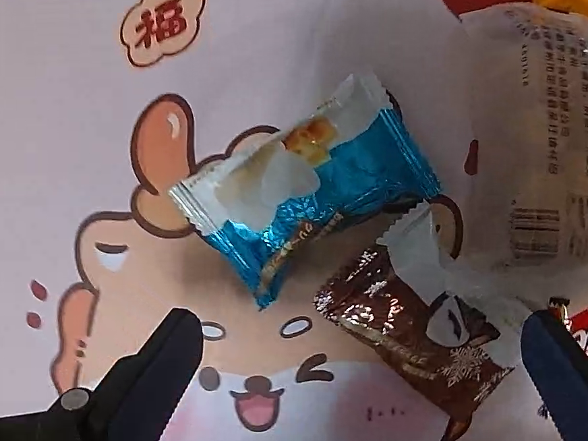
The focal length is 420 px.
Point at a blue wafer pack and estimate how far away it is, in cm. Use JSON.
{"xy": [320, 177], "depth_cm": 12.5}
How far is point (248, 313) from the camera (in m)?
0.141
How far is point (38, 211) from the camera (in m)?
0.131
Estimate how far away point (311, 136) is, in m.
0.126
